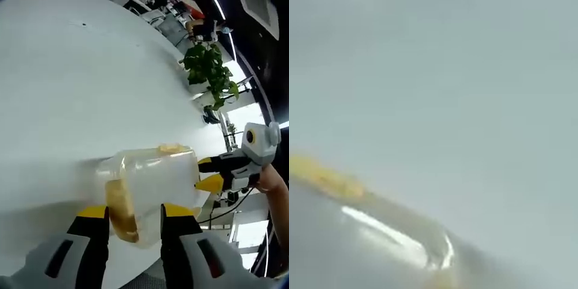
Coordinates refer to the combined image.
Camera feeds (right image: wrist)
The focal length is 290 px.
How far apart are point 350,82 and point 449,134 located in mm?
126

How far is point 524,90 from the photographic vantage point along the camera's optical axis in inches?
8.89

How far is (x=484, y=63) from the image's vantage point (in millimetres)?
250

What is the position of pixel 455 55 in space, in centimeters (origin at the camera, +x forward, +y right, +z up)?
(26.3, 2.3, 8.4)

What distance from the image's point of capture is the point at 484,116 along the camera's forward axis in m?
0.22

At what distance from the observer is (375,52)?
297 mm

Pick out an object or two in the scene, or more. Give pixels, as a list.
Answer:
- container [331, 272]

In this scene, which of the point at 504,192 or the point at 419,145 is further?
the point at 419,145

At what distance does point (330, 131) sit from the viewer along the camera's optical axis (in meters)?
0.26

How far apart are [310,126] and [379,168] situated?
0.336 feet

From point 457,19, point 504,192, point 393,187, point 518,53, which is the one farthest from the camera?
point 457,19

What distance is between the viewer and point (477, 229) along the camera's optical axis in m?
0.19

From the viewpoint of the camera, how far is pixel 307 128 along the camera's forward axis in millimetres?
275

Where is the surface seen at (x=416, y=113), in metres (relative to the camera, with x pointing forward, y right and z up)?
(0.243, -0.014, 0.026)

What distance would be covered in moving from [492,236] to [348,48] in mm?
260

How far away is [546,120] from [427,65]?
0.390 feet

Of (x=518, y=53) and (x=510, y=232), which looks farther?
(x=518, y=53)

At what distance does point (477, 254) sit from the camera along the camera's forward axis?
17.8cm
